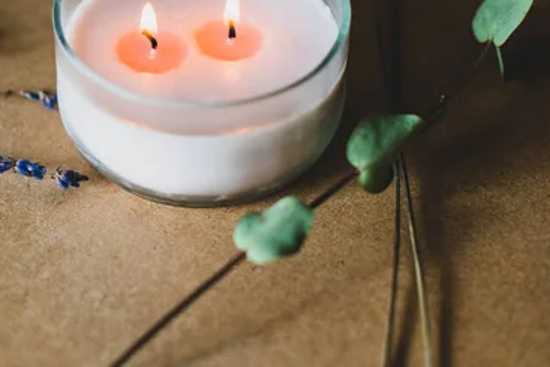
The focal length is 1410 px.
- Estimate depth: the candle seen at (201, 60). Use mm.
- 465mm, roughly.
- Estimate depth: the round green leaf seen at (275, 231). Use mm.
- 426mm, roughly.
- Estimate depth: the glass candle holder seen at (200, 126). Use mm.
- 434mm, roughly.
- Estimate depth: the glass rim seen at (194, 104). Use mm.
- 426mm, roughly.
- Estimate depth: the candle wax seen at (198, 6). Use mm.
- 490mm, roughly.
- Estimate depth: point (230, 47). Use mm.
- 469mm, roughly.
